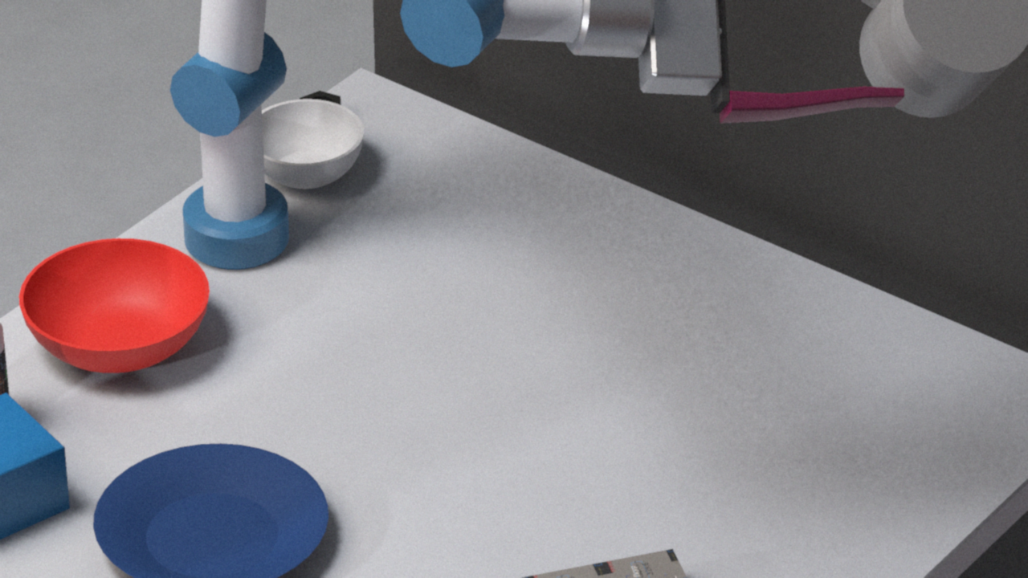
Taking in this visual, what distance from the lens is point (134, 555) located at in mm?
2834

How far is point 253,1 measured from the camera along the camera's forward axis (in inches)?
117.78

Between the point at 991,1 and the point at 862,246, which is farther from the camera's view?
the point at 862,246

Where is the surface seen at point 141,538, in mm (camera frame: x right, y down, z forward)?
(-255, 171, 2857)

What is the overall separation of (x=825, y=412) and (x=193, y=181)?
174.1 centimetres

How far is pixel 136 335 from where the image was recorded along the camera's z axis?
304.6cm

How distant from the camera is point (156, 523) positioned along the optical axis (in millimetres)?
2873

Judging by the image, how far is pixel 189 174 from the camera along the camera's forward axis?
15.150 feet

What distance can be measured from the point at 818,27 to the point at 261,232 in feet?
1.441

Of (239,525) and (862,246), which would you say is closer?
(239,525)

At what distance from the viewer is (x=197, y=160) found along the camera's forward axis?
4639 millimetres

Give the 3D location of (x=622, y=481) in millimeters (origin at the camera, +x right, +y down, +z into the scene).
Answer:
(76, 134, 2915)

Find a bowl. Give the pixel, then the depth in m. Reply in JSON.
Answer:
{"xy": [309, 142], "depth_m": 3.237}

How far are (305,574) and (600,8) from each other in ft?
1.506

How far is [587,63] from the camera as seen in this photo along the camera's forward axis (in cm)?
322.0

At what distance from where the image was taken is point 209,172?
3090 millimetres

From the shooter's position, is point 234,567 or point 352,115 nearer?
point 234,567

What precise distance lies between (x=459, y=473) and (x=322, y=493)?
0.107m
